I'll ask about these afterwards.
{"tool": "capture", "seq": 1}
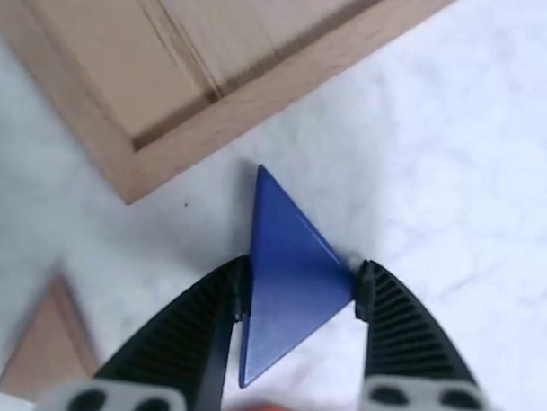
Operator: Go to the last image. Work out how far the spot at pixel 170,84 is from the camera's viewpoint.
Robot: around 107 millimeters
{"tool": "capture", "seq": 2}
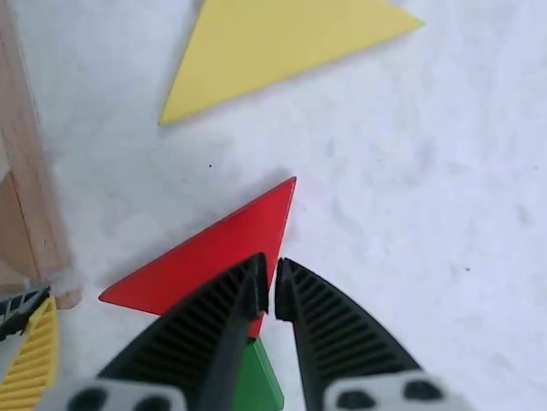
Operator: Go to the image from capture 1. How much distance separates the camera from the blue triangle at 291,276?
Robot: around 116 millimeters
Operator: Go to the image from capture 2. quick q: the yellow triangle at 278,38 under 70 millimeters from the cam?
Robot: no
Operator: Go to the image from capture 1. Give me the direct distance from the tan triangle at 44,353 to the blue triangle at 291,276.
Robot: around 73 millimeters
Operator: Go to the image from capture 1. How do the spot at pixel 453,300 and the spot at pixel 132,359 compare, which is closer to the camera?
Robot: the spot at pixel 132,359
